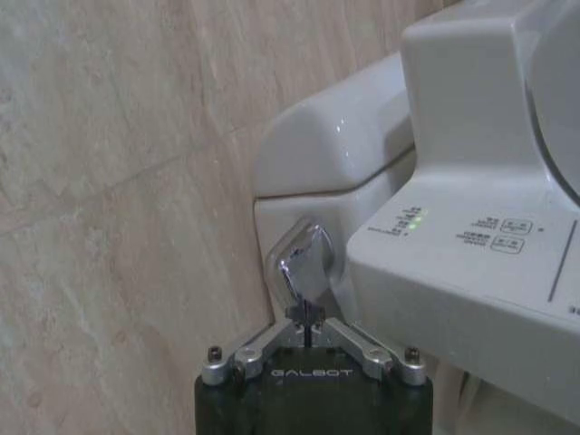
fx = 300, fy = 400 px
The surface at (188, 24) and the surface at (40, 268): distance (centimeters)? Round it.
=> approximately 26 cm
The surface at (121, 155) and the surface at (113, 327): distance (centimeters)? Round it.
=> approximately 14 cm
The surface at (169, 20) and the surface at (391, 219): distance (centimeters)? Round it.
=> approximately 32 cm
The surface at (40, 268) is how far from the camera (centimeters)? Round it.
=> approximately 28 cm
Out of the surface at (57, 410) and the surface at (188, 24), which is closer in?
=> the surface at (57, 410)
